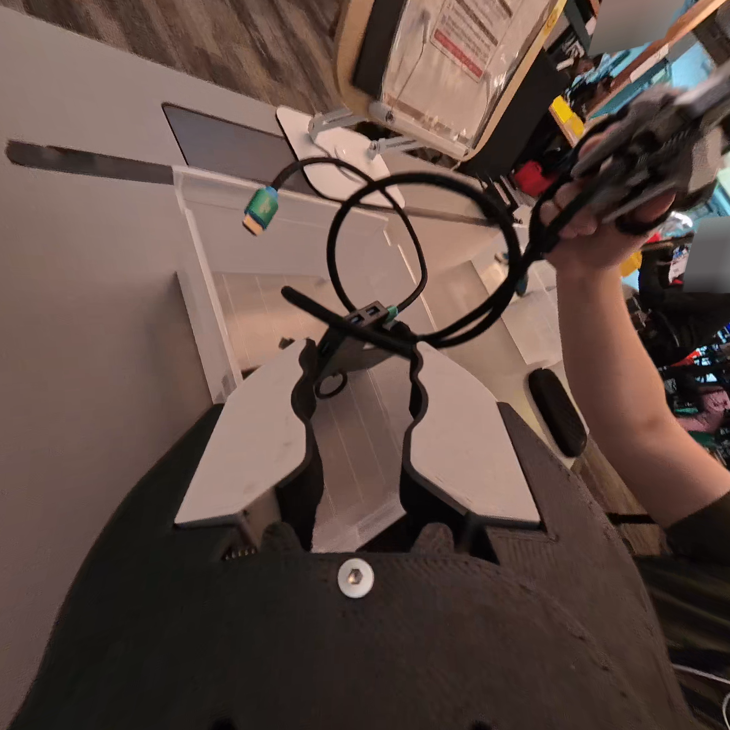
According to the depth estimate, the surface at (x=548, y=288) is 75.7 centimetres from the camera.
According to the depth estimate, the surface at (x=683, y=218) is 402.3 centimetres from the camera.
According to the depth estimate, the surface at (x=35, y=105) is 26.4 centimetres from the camera.
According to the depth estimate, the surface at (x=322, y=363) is 20.3 centimetres from the camera.
